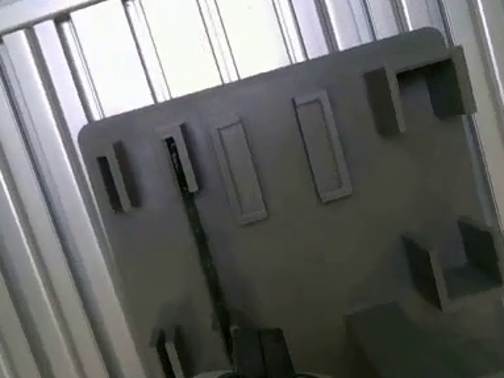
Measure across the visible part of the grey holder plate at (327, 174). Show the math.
Physical size ≈ 20.7 cm
Opposite edges: (128, 313), (481, 216)
Size in the image = √((481 − 128)² + (313 − 216)²) = 366 px
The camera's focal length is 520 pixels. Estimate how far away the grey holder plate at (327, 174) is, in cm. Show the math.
Depth = focal length × physical size / size in the image = 520 × 20.7 / 366 = 29.4 cm
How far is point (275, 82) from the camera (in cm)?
28.2
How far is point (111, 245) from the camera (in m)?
0.29
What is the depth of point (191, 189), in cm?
26.5
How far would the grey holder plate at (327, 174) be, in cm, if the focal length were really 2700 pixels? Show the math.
Depth = focal length × physical size / size in the image = 2700 × 20.7 / 366 = 152.7 cm
